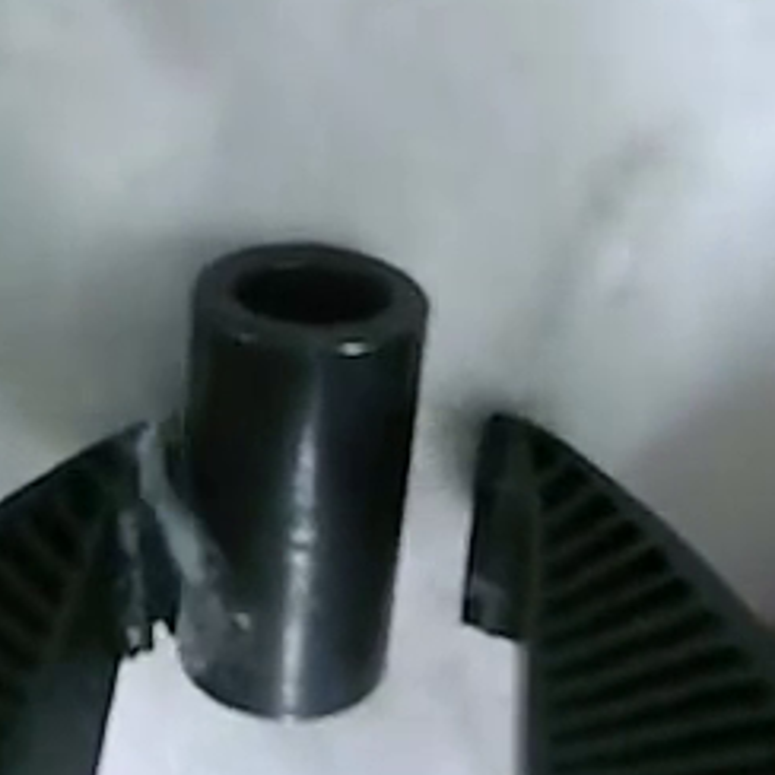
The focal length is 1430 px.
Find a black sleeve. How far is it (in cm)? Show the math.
Position in the image: (306, 420)
Endpoints: (249, 713), (309, 243)
Size in pixels = √((309 - 249)² + (713 - 243)²) = 474 px
True size ≈ 4.4 cm
Distance = focal length × true size / size in pixels = 1430 × 4.4 / 474 = 13.3 cm
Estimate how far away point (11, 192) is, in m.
0.140
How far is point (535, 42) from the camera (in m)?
0.134
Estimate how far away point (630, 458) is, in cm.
15.2
